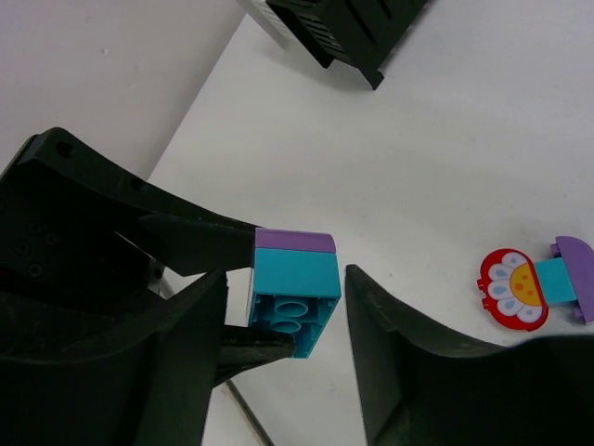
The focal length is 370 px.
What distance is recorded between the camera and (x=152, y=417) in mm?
75

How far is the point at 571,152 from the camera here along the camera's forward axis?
0.310 m

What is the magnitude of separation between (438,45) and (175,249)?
390 millimetres

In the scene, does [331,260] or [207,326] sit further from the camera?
[331,260]

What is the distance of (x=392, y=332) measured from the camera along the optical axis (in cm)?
8.1

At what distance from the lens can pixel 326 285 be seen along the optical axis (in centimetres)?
13.9

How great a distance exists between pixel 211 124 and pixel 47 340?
58.1cm

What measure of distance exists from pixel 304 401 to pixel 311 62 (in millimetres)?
456

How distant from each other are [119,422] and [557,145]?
377 millimetres

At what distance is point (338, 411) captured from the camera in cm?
36.8

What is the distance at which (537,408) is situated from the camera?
0.036 meters

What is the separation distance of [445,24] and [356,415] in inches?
17.25

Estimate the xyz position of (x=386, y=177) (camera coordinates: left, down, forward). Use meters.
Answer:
(-0.098, -0.054, 0.411)

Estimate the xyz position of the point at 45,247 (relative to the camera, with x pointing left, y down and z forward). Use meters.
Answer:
(0.105, 0.009, 0.150)

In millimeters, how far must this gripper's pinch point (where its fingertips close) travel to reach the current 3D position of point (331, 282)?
20

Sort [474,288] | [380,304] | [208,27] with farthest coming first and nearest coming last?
[208,27] → [474,288] → [380,304]

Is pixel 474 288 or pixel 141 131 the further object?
pixel 141 131

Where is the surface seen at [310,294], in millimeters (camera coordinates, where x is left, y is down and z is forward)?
(-4, 25, 135)

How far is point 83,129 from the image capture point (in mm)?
649

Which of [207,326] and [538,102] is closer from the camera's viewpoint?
[207,326]

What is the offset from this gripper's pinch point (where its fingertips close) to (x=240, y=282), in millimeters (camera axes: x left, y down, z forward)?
(74, 59, 351)

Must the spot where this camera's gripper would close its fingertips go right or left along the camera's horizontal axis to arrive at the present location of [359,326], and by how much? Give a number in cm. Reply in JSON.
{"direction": "right", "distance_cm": 2.5}

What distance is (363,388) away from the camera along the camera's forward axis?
0.113 meters

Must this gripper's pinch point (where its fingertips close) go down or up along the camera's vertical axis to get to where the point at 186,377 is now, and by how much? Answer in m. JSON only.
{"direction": "down", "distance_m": 0.021}

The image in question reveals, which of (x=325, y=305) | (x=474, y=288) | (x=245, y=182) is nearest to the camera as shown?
(x=325, y=305)

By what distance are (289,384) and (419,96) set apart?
0.357 m

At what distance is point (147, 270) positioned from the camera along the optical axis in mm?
199
